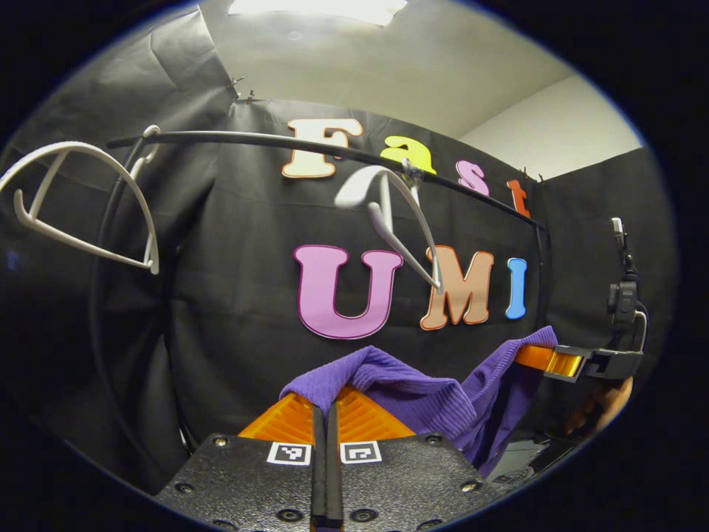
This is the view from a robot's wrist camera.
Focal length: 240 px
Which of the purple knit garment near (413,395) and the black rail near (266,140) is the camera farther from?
The black rail.
